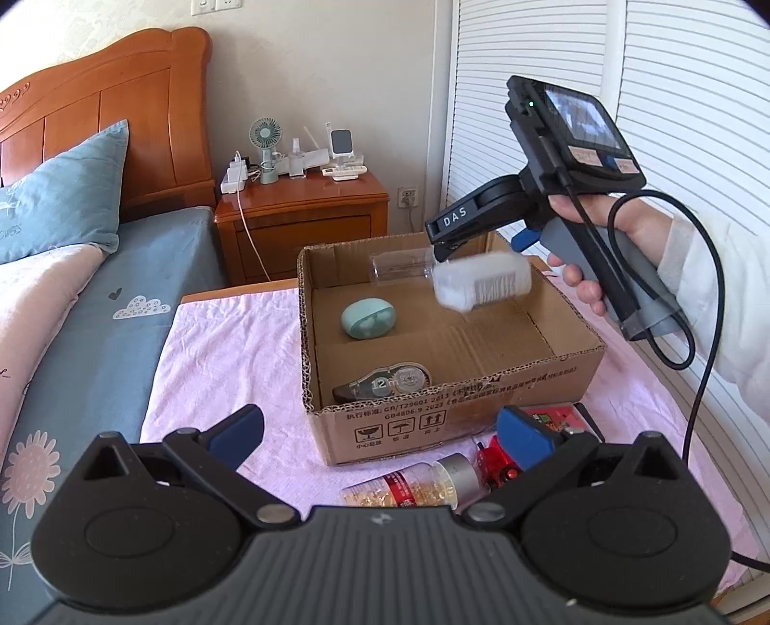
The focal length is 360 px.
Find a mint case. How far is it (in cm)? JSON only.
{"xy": [368, 318], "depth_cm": 36.7}
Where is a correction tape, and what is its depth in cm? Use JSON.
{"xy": [385, 382], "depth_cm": 31.2}
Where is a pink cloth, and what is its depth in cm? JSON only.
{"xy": [217, 366], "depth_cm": 35.8}
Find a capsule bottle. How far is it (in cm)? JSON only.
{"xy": [414, 488], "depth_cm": 21.7}
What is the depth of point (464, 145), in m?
1.12
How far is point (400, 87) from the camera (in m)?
1.10
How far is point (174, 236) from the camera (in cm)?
79.6
